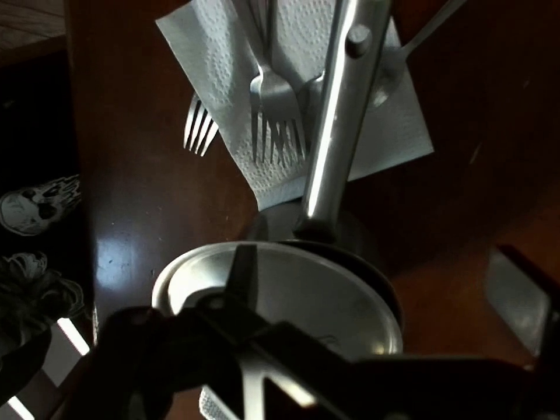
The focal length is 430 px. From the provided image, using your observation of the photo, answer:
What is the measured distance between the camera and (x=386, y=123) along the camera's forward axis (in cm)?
31.3

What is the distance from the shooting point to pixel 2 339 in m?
0.404

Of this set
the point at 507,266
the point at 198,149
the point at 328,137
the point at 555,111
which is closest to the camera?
the point at 507,266

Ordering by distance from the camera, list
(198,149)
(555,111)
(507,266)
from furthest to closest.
(198,149) → (555,111) → (507,266)

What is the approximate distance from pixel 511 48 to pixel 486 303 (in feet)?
0.746

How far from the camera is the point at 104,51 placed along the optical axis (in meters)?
0.319

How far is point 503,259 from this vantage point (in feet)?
0.483

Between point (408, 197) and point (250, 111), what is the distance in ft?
0.472

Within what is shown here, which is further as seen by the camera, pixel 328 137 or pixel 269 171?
pixel 269 171

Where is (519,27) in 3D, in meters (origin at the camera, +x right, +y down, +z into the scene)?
(0.153, -0.116, 0.269)

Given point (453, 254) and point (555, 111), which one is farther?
point (453, 254)

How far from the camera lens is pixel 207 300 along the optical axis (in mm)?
117

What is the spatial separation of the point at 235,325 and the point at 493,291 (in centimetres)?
9.8

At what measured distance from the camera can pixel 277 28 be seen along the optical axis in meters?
0.290

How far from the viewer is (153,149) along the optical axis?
35.8 centimetres

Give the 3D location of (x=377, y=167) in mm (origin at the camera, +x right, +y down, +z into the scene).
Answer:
(76, -33, 331)

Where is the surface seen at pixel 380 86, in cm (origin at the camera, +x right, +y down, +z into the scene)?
(7.1, -8.7, 30.1)

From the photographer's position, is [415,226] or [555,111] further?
[415,226]

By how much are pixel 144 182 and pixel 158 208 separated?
2.8 centimetres

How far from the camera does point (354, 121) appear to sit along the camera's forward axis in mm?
233

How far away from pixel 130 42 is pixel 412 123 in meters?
0.212

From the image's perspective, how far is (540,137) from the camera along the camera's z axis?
30.3 cm

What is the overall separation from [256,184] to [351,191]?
79 millimetres
